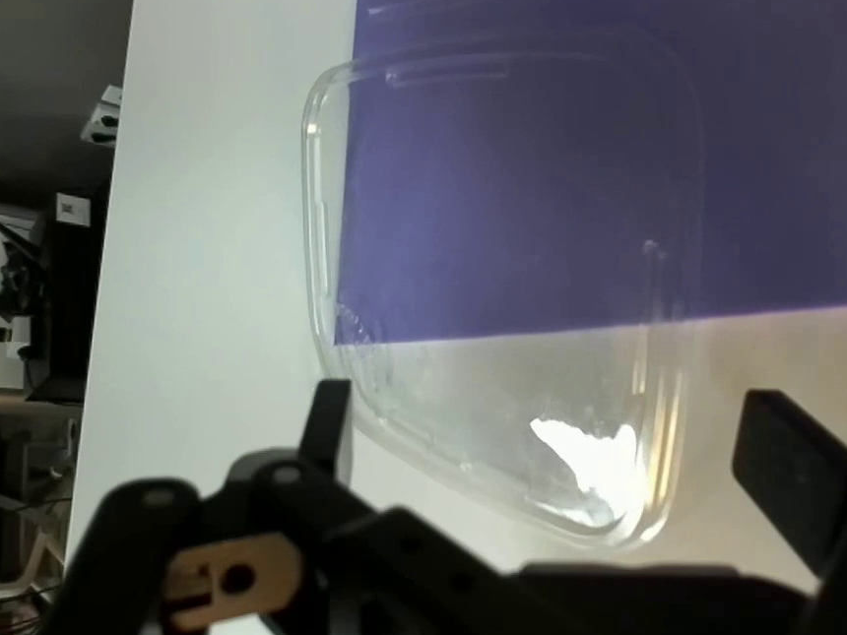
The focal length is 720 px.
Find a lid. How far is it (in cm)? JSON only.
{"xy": [502, 150], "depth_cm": 25.9}
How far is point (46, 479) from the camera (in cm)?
200.6
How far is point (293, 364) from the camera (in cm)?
35.6
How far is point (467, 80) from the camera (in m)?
0.276
